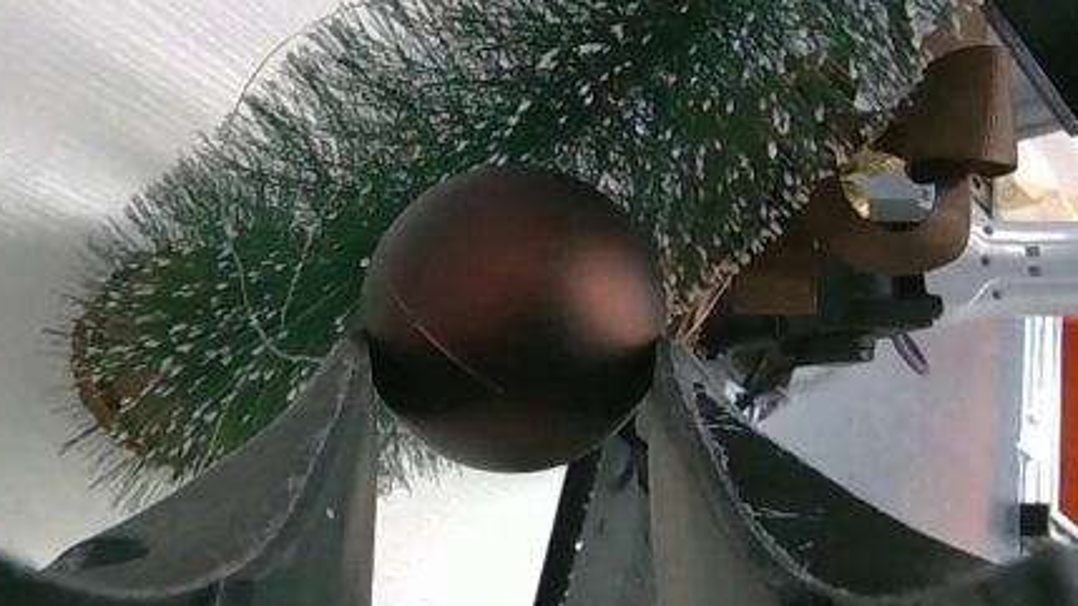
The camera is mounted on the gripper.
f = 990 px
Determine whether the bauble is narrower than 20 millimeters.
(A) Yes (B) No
B
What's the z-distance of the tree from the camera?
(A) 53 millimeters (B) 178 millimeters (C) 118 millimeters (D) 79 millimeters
B
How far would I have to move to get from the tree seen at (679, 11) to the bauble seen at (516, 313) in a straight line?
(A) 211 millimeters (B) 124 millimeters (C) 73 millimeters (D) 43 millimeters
C
